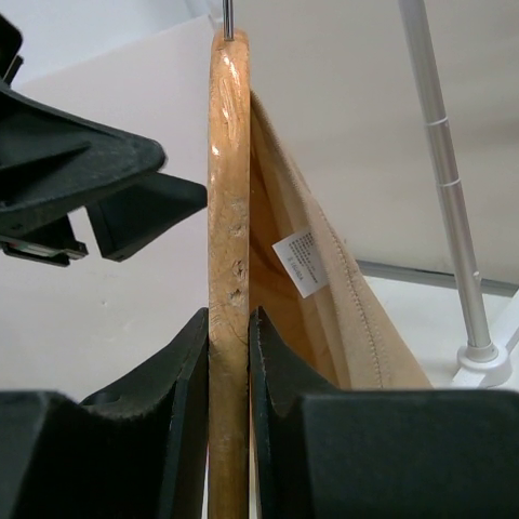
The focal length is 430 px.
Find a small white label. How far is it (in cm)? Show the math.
Pixel: (303, 264)
Edges: (289, 236), (318, 289)
Size in pixels = sqrt((318 - 289)^2 + (289 - 236)^2) = 60 px
Actual size: about 2.5 cm
Distance = focal length * actual size / size in pixels = 430 * 2.5 / 60 = 17.9 cm
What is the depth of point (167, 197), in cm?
25.2
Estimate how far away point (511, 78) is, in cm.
52.2
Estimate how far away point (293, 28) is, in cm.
73.4
